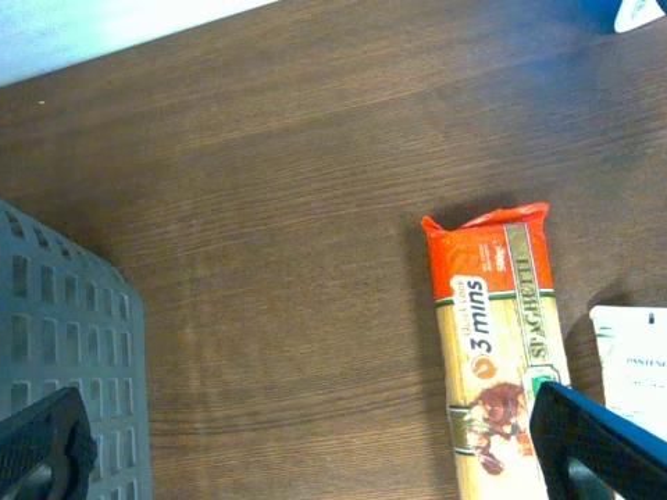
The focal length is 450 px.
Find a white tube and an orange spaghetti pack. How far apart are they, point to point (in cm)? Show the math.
White tube: pixel (662, 345), depth ≈ 29.3 cm
Orange spaghetti pack: pixel (492, 275), depth ≈ 32.5 cm
Gap in the image plane ≈ 10.9 cm
Depth gap = 32.5 - 29.3 = 3.2 cm
Total distance = sqrt(gap in the image plane^2 + depth gap^2) = sqrt(10.9^2 + 3.2^2) = 11.4 cm
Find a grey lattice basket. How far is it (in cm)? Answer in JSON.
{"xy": [7, 314], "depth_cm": 23.2}
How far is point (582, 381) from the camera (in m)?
0.33
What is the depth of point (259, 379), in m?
0.38
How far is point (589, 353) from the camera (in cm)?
33.3
